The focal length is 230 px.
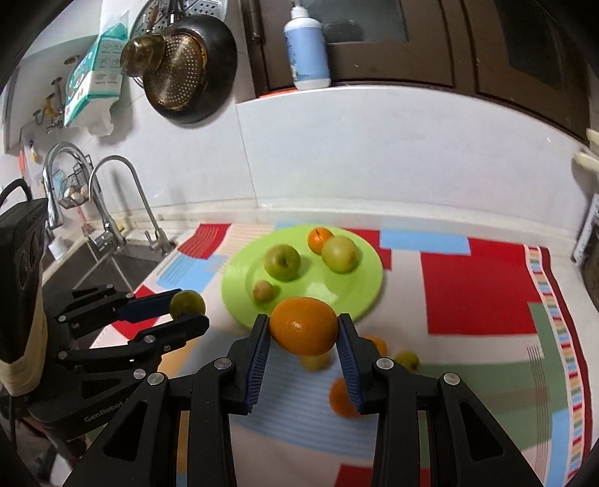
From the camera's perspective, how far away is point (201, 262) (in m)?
0.39

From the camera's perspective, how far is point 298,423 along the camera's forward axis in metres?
0.17

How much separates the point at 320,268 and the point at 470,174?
0.28 meters

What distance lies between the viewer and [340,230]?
1.207 feet

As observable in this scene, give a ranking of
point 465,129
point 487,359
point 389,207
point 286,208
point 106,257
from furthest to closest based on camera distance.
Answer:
point 106,257
point 286,208
point 389,207
point 465,129
point 487,359

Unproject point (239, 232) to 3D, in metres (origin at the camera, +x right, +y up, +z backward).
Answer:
(-0.122, 0.049, -0.433)

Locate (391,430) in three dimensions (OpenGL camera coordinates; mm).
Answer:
(23, -45, -45)

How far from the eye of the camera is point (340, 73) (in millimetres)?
295

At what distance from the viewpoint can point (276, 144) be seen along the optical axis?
1.146 feet

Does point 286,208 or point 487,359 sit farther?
point 286,208

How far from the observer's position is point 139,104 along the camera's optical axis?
34.0cm

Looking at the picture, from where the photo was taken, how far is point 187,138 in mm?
379

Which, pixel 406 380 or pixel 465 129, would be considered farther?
pixel 465 129

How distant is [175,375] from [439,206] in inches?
17.75

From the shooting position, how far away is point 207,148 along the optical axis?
383mm

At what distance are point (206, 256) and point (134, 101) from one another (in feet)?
1.41

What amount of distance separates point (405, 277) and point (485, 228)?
186 mm

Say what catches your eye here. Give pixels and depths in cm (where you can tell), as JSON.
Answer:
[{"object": "faucet", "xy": [161, 239], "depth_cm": 44.5}, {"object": "colander", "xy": [184, 69]}]
